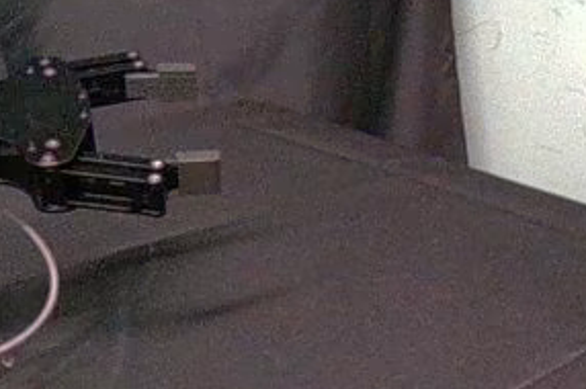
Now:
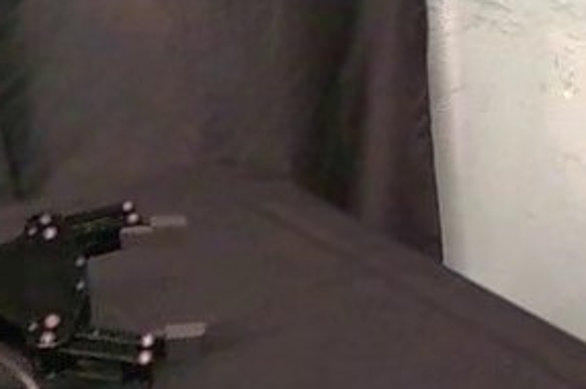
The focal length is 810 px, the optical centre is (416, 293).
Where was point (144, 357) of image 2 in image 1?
[153, 178]
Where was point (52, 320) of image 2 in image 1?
[52, 143]
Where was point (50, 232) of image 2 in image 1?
[49, 71]
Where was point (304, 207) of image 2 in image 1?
[319, 131]
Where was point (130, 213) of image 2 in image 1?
[135, 61]
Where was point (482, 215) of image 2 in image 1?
[501, 158]
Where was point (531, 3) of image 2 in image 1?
out of view
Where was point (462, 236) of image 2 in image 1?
hidden
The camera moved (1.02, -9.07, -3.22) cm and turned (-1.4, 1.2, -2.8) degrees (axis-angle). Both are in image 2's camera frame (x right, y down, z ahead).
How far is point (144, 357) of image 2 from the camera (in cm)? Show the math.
Match in image 1: (153, 178)
Lens distortion: small
With the camera's turn undone = (153, 178) rotated by (1.4, -1.2, 2.8) degrees = (140, 144)
Shift in y = 144 - 357 = -213 px
Pixels from centre = 144 - 293 = -149 px
Depth = (focal length · move down - pixels from centre · move ahead) / shift = (810 · (-9.07) - (-149) · (-3.22)) / (-213) = (-7346.7 - 479.78) / (-213) = -7826.48 / (-213) = 36.7 cm
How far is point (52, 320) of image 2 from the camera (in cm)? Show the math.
Match in image 1: (52, 143)
Lens distortion: small
With the camera's turn undone = (52, 143) rotated by (1.4, -1.2, 2.8) degrees = (38, 103)
Shift in y = 103 - 320 = -217 px
Pixels from centre = 103 - 293 = -190 px
Depth = (focal length · move down - pixels from centre · move ahead) / shift = (810 · (-9.07) - (-190) · (-3.22)) / (-217) = (-7346.7 - 611.8) / (-217) = -7958.5 / (-217) = 36.7 cm
